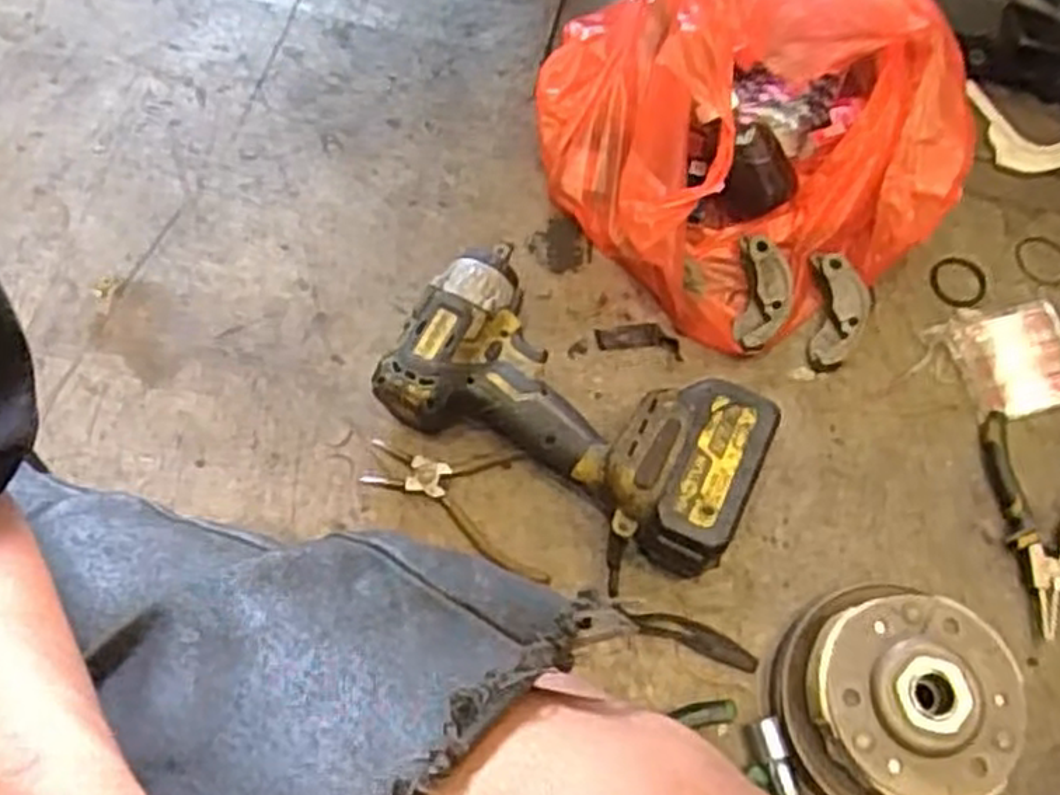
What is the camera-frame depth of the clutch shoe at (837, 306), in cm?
73.7
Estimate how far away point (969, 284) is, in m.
0.769
